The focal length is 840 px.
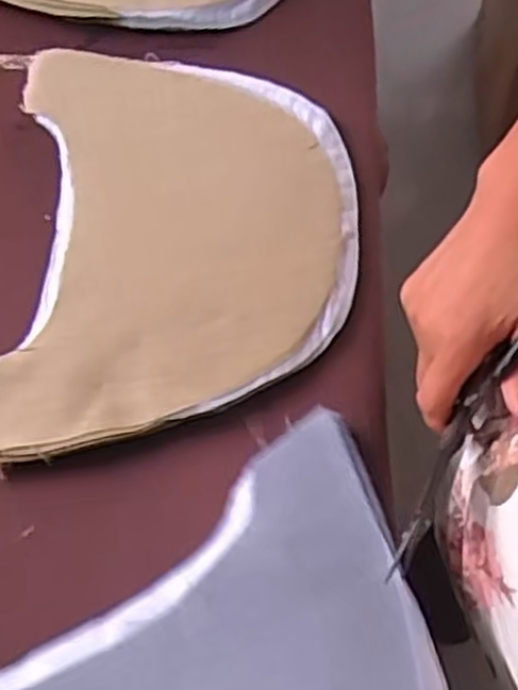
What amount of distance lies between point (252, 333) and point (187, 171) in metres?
0.129

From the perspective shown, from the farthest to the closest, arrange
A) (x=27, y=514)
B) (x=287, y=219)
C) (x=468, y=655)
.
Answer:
(x=468, y=655) → (x=287, y=219) → (x=27, y=514)

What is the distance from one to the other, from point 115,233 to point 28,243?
61 mm

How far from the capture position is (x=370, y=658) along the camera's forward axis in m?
0.399

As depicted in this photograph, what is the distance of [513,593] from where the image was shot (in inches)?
15.45

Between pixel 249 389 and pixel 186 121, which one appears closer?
pixel 249 389

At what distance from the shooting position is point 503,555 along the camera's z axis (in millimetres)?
400

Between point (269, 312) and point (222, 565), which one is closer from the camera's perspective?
point (222, 565)

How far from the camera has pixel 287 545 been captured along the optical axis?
0.433 metres

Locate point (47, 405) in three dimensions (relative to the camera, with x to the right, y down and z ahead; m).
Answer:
(-0.117, 0.033, 0.477)

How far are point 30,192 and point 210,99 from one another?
13.6 cm

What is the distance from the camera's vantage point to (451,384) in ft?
1.365

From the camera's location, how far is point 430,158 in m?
1.691

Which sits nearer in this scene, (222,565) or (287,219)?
(222,565)

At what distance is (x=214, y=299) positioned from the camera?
1.660 feet

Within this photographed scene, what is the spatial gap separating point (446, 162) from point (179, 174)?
1.264 metres

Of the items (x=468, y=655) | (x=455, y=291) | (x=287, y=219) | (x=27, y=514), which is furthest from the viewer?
(x=468, y=655)

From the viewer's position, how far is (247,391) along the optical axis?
477 mm

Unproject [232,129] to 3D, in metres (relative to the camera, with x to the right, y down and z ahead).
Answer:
(-0.017, -0.144, 0.554)

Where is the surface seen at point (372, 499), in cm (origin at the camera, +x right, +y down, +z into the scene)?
(6.0, 8.0, 44.2)

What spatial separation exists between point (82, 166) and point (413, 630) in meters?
0.358

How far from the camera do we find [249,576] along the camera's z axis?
0.426m

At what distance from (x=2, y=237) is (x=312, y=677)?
338 millimetres
